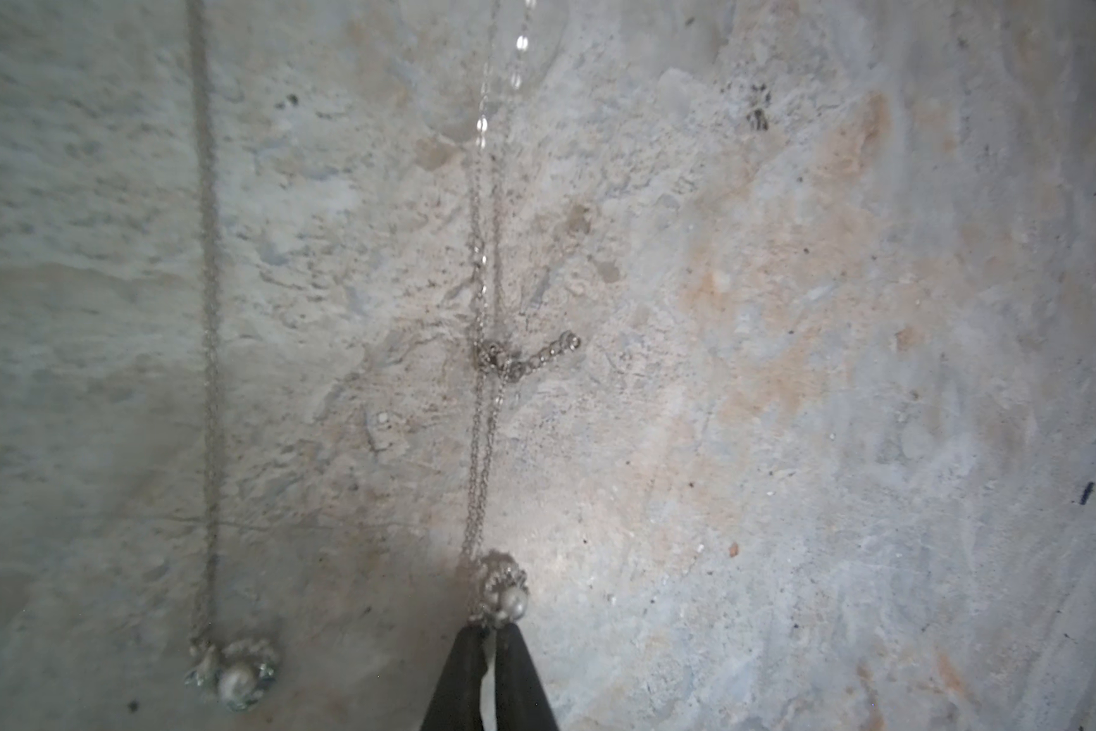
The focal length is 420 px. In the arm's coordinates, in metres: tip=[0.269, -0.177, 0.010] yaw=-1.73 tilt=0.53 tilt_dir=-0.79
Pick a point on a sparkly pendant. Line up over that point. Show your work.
Sparkly pendant: pixel (231, 673)
Going straight down, the gripper lands at: (486, 632)
Error right in the picture ≈ -0.051 m
Error up in the picture ≈ 0.004 m
Picture right, in the arm's axes = (cos(yaw), sin(yaw)) = (cos(-1.73), sin(-1.73)) = (-0.159, -0.987)
Picture up, in the arm's axes = (-sin(yaw), cos(yaw)) = (0.987, -0.159)
Move = error right × picture right + error up × picture up = -0.051 × (-0.159, -0.987) + 0.004 × (0.987, -0.159) = (0.012, 0.050) m
New position = tip + move = (0.269, -0.177) + (0.012, 0.050) = (0.281, -0.127) m
Distance to move = √(0.012² + 0.050²) = 0.051 m
Already lined up (within 0.02 m)? 0.051 ≥ 0.02, so no
